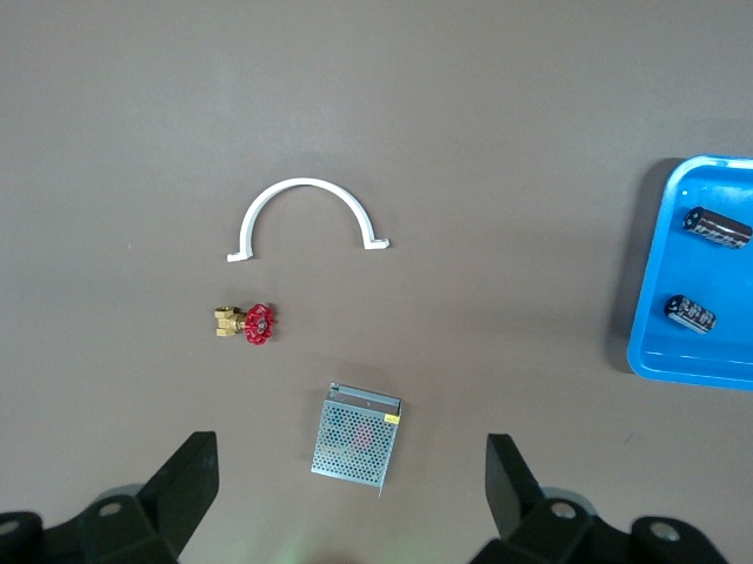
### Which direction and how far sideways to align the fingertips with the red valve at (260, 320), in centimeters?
14.0 centimeters to the left

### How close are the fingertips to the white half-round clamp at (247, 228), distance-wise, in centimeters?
About 43.8 centimeters

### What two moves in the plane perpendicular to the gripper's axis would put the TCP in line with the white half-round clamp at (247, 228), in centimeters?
15.1 centimeters to the left; 9.9 centimeters up

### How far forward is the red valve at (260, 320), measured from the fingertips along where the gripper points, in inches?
About 15.9 inches

